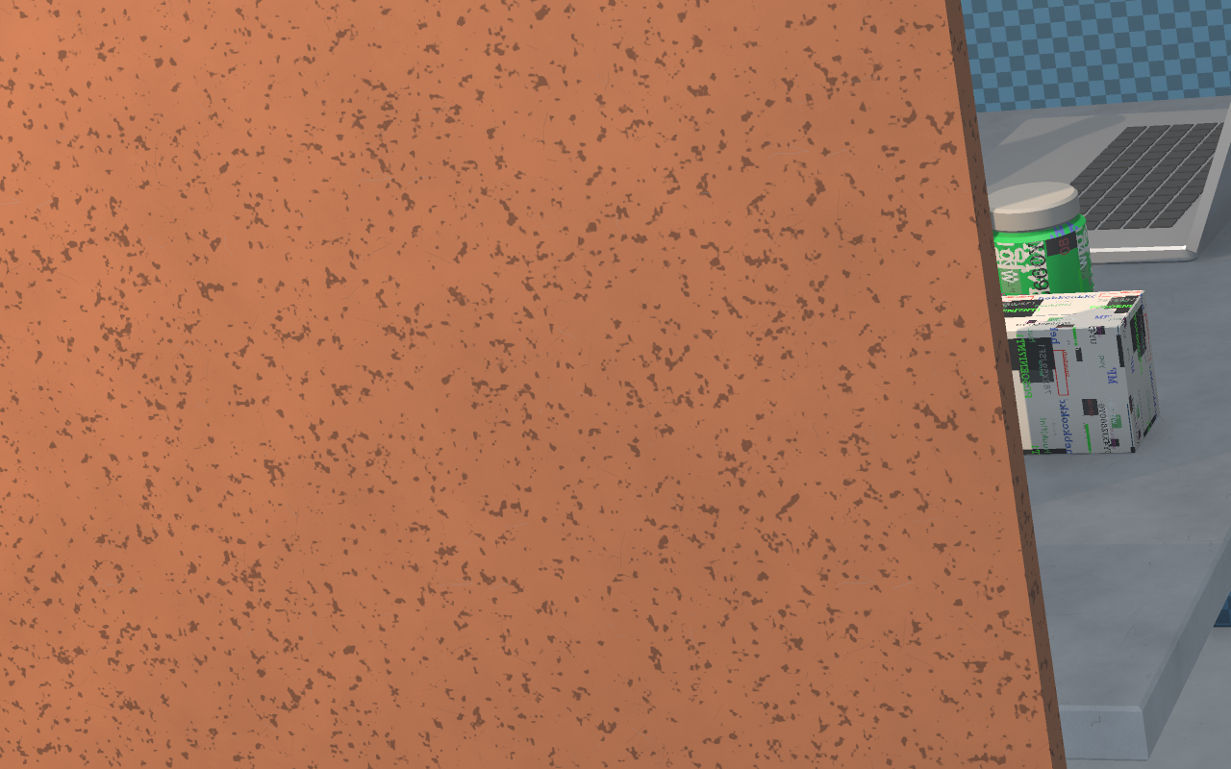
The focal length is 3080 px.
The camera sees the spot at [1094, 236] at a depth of 7.2 feet.
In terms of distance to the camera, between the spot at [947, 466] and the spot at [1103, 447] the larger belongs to the spot at [1103, 447].
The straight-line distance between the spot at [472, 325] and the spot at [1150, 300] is 2.8 feet.
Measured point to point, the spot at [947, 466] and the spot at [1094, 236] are 3.1 feet apart.
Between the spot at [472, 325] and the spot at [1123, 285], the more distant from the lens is the spot at [1123, 285].
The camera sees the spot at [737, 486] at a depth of 4.3 feet.
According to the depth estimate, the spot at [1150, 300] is 6.8 feet from the camera.
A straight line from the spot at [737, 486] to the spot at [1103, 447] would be 1.8 feet long.
